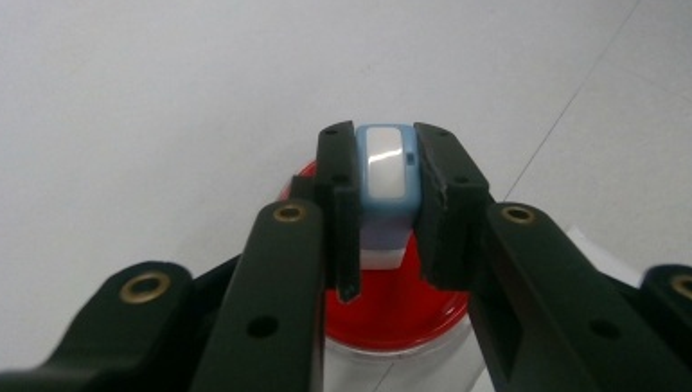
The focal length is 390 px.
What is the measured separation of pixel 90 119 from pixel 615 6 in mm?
273

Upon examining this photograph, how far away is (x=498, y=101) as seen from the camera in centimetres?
17.9

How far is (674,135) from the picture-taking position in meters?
0.171

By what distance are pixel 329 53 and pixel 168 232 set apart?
11.1cm

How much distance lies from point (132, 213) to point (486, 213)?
134 millimetres

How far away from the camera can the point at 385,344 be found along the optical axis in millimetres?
119

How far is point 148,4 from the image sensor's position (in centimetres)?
20.6

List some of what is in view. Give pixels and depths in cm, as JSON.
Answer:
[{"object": "small blue box", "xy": [387, 171], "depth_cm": 10.1}, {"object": "red dish", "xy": [398, 315], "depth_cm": 12.4}]

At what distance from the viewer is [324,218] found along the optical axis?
80 millimetres

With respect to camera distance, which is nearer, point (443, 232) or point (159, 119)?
point (443, 232)

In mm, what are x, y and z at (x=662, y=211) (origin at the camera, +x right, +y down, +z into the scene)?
(129, 6, 154)

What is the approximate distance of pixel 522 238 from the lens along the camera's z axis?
71mm

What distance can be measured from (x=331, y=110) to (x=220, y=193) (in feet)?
0.199

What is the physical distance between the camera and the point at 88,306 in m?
0.058

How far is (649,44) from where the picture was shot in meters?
0.197

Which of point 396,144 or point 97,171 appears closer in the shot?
point 396,144

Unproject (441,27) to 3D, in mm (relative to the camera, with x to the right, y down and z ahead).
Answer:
(50, -87, 201)

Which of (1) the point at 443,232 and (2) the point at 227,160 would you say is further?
(2) the point at 227,160
